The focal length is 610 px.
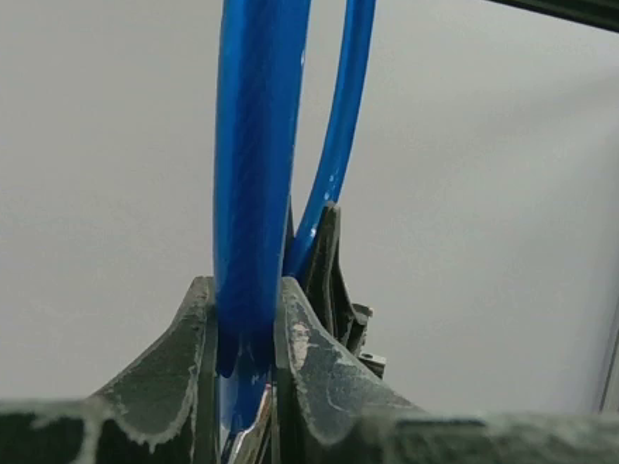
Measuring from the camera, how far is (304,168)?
71.2 centimetres

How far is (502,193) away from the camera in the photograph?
0.725m

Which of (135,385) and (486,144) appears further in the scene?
(486,144)

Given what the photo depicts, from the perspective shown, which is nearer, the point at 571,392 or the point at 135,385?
the point at 135,385

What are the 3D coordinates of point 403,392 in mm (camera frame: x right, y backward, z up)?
(104, -708, -183)

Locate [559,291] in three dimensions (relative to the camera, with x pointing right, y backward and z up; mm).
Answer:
(286, -727, -68)

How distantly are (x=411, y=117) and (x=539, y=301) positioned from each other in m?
0.259

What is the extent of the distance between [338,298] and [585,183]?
1.851 ft

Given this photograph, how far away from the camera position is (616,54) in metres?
0.743

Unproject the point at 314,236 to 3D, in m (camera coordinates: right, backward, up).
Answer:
(0.001, -0.223, -0.002)

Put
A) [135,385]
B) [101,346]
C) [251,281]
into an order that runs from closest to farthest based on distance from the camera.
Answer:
[135,385], [251,281], [101,346]

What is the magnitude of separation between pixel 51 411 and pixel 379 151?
69.5 cm

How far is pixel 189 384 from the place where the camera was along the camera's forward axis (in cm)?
8.3

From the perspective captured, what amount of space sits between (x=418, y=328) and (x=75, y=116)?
0.473 m

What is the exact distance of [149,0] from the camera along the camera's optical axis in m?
0.709

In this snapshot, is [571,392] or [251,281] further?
[571,392]

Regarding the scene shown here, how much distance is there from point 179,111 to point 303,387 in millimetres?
663

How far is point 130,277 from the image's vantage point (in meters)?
0.696

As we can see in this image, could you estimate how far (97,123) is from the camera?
0.700 meters

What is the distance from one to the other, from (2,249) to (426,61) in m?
0.549

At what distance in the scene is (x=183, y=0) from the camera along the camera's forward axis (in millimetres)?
711

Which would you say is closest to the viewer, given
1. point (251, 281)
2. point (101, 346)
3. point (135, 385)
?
point (135, 385)

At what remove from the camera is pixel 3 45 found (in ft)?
2.283
